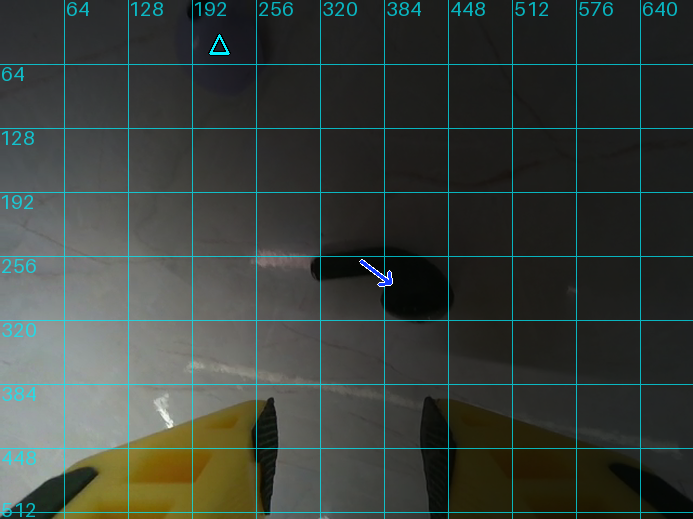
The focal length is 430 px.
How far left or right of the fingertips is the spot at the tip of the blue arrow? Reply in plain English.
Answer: The left/right displacement of the spot at the tip of the blue arrow relative to the tool tip is 1.0 centimetres to the right.
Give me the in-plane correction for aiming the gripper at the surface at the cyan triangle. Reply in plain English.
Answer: You point straight at the surface at the cyan triangle after moving 2.3 centimetres to the left and 7.4 centimetres up.
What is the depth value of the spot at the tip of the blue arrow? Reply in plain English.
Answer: The z-distance from the camera to the spot at the tip of the blue arrow is 10.0 centimetres.
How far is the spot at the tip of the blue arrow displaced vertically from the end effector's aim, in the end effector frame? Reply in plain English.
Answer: The end-effector-frame vertical offset from the gripper line to the spot at the tip of the blue arrow comes out to 2.4 centimetres up.
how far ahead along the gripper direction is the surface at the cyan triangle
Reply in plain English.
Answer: To be level with the surface at the cyan triangle, the gripper must still advance 1.7 centimetres.
